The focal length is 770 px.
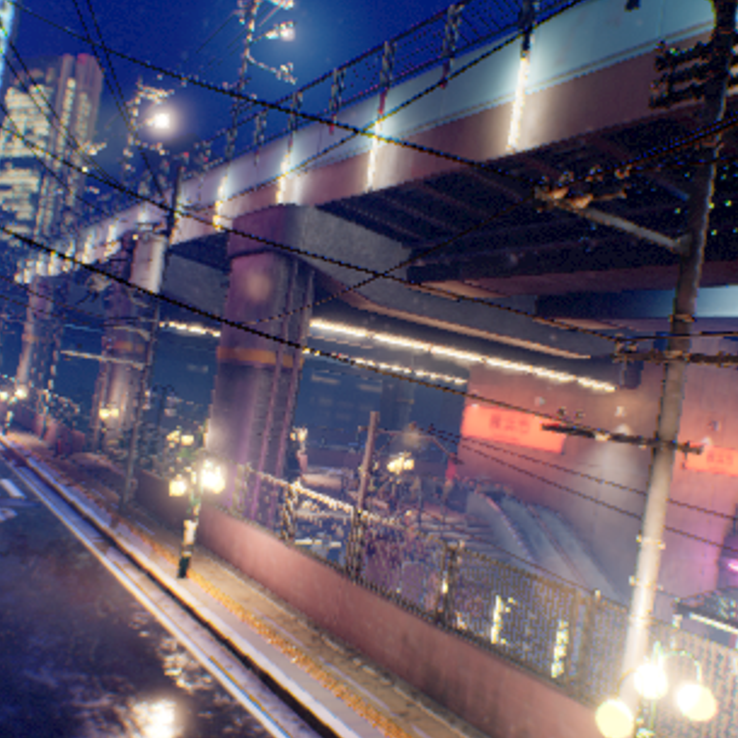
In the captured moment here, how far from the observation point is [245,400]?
2193cm

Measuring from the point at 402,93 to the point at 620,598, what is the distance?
70.0ft

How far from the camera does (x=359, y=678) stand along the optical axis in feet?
37.9

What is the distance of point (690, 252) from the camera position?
8.01m

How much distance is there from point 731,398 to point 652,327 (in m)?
10.2

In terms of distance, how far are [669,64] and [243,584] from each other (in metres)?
12.1

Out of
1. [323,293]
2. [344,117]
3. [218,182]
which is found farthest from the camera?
[218,182]

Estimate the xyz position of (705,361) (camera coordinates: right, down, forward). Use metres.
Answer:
(3.37, -0.07, 7.90)

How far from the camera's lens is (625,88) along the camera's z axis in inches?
515

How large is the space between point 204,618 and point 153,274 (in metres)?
10.8

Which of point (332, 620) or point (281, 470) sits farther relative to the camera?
point (281, 470)

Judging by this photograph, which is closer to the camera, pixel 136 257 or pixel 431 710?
pixel 431 710

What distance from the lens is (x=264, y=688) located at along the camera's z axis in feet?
36.3

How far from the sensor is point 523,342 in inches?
1045

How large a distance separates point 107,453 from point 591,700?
2804cm

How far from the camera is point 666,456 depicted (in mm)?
7914

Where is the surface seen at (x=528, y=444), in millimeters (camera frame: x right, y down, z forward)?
(7322, 3457, 36012)

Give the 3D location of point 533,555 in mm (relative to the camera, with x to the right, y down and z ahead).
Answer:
(6198, 7065, 29567)

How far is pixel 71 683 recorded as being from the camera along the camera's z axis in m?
10.2

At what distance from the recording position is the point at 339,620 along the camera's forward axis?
1339 cm

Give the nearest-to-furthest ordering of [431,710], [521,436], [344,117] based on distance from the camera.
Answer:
[431,710], [344,117], [521,436]

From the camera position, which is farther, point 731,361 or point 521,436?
point 521,436

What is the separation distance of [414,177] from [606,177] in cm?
420
